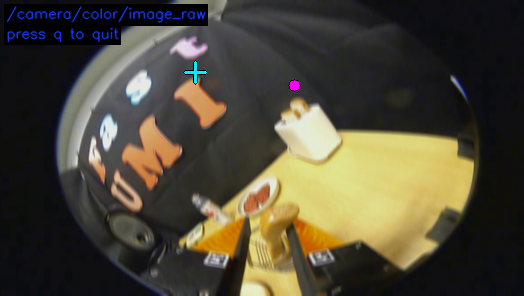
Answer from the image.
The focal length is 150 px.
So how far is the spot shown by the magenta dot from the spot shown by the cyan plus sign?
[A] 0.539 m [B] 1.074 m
A
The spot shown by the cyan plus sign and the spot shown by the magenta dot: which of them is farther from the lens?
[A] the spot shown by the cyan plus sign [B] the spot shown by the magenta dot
B
